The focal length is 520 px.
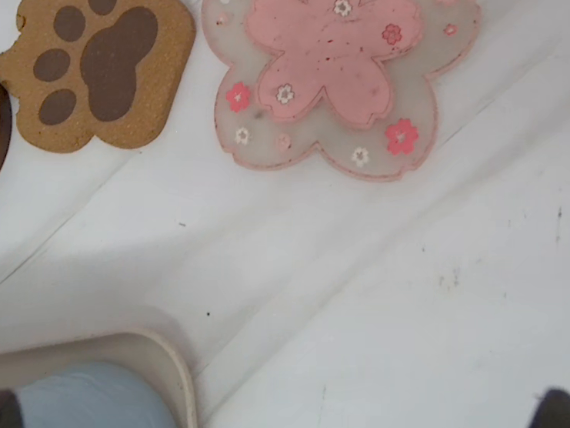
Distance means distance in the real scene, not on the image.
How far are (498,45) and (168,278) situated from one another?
0.681 ft

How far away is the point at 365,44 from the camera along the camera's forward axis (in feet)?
0.896

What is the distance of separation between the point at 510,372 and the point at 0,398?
0.715 ft

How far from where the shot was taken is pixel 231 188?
279mm

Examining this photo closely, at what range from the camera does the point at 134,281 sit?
28.3 cm

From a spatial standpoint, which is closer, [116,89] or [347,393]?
[347,393]

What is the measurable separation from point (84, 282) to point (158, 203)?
0.184 ft

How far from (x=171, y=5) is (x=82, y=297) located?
16.3 cm

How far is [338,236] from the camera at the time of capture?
267mm

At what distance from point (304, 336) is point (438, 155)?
107 millimetres

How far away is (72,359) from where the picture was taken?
0.923 feet

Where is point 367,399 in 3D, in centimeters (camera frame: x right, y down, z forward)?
(3.8, 7.8, 25.7)

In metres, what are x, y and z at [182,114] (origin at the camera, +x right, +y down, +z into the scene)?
(-0.059, -0.054, 0.289)

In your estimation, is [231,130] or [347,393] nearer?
[347,393]

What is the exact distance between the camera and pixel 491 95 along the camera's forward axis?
261 millimetres

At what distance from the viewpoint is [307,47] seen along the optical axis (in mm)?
279

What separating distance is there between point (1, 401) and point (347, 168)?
0.198 metres

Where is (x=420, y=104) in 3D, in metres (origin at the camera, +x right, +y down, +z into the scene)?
(0.069, -0.054, 0.264)

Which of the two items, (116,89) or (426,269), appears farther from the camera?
(116,89)

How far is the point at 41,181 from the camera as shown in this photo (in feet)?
0.982

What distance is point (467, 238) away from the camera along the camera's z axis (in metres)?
0.256
